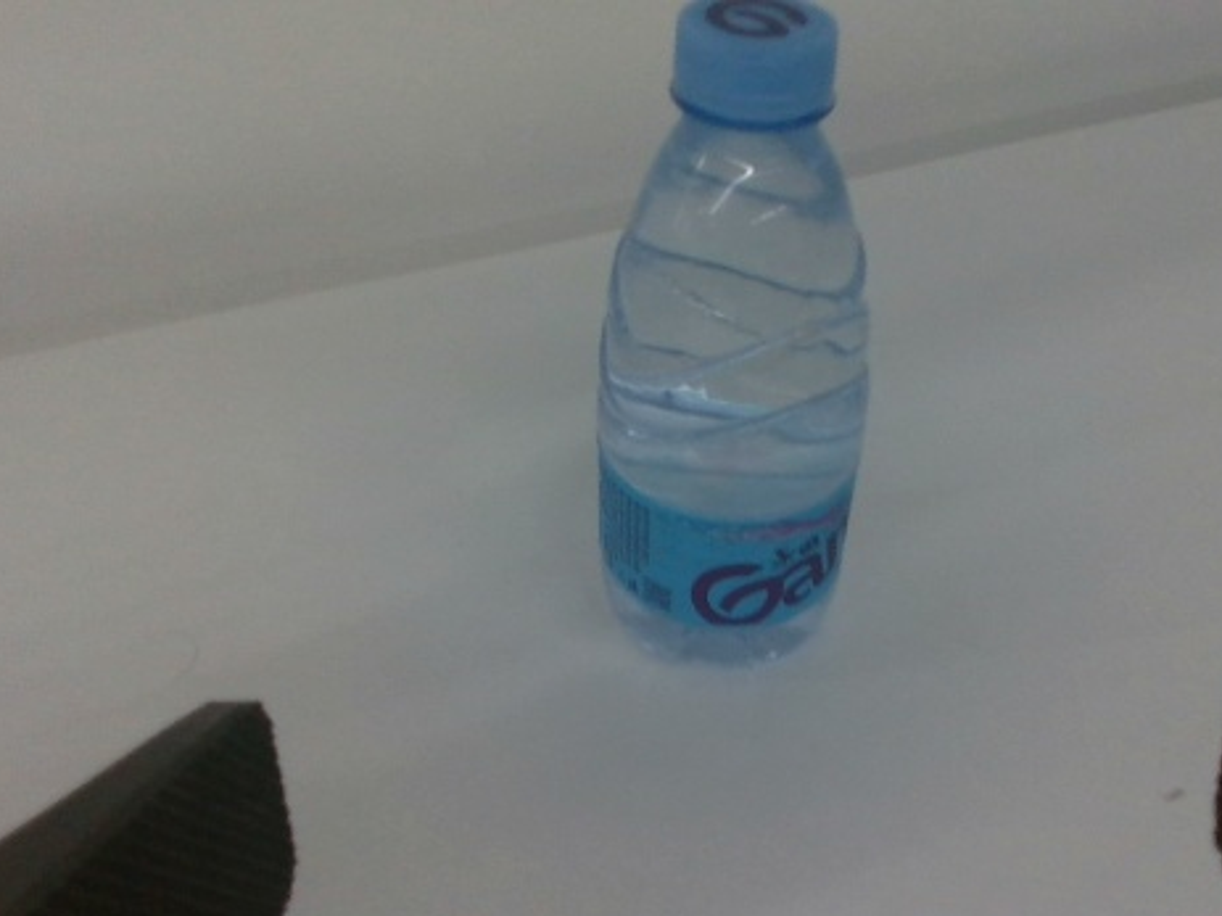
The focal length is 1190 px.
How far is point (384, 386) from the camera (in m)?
0.404
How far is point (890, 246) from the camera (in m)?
0.483
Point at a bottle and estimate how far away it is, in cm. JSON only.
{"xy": [735, 326], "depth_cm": 25.9}
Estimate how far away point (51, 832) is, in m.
0.090
